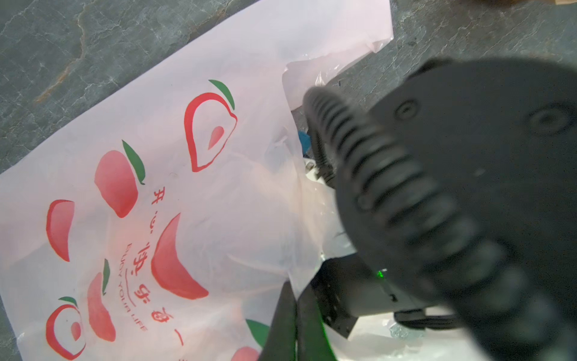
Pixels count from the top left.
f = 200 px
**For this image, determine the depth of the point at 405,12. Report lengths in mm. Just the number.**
267

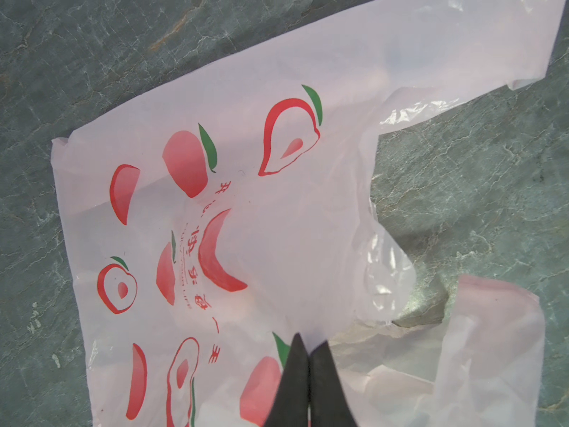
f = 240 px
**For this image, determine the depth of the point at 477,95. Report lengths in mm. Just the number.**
229

